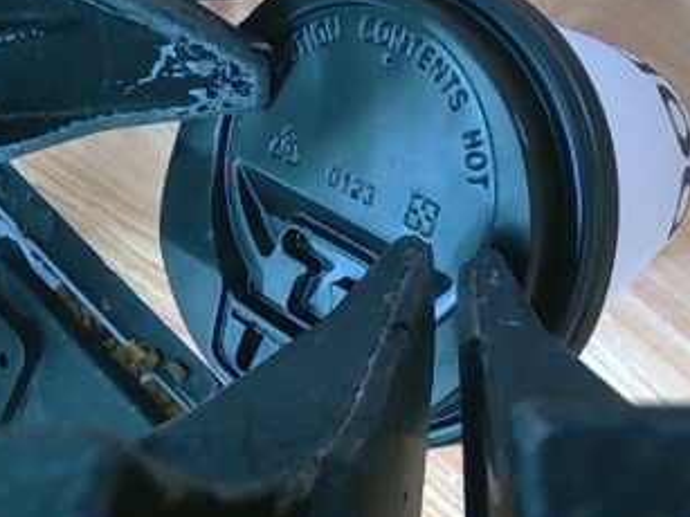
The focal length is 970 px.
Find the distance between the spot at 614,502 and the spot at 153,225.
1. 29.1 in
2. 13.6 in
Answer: 2
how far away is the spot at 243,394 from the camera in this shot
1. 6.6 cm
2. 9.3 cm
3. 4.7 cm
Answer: 2
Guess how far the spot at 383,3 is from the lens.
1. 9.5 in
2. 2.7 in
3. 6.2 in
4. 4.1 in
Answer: 3
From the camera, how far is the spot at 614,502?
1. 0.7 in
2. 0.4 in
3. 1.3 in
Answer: 3
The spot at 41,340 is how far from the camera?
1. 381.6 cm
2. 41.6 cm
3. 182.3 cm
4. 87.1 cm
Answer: 2
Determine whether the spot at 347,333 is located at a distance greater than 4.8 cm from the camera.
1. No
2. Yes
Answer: 2
